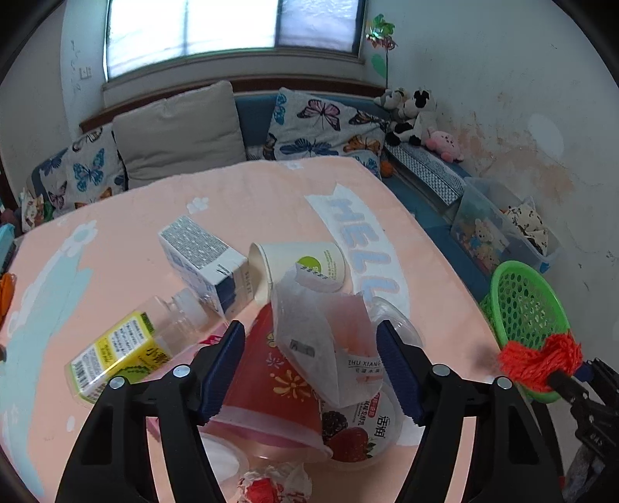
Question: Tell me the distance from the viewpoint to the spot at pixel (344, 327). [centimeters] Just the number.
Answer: 13.8

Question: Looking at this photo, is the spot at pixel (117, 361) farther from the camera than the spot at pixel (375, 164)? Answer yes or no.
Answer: no

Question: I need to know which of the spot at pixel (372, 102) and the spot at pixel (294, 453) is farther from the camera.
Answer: spot at pixel (372, 102)

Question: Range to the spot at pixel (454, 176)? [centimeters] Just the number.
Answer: 84.7

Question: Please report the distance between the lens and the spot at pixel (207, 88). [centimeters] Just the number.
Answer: 76.1

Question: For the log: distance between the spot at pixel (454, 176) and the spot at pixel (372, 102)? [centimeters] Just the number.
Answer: 64.6

